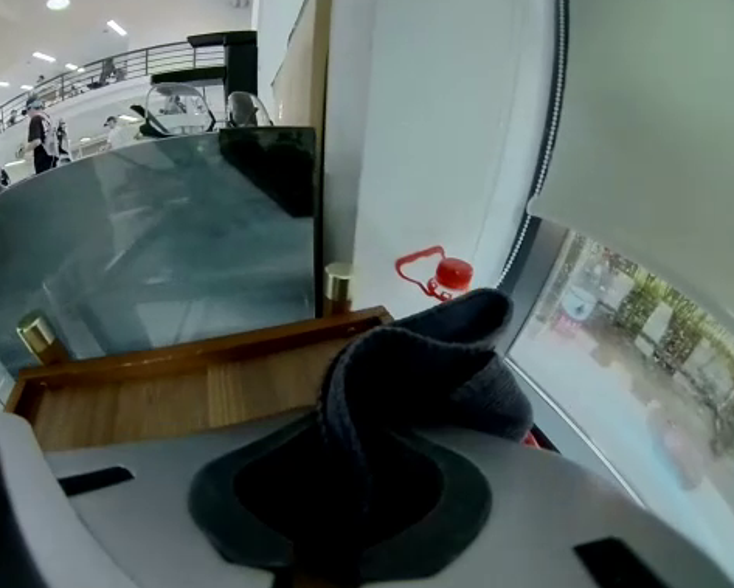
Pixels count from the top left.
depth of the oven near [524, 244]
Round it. This image doesn't seem to have an oven in it.
Of the surface at [506, 258] and the brass post near [340, 286], which sits deeper in the scene? The surface at [506, 258], I'd say.
camera to the surface at [377, 134] distance pls
Round it. I'd say 0.16 metres.
Where in the image do you see the cloth, and how far from the camera (in metres)? [422, 362], 0.09 metres
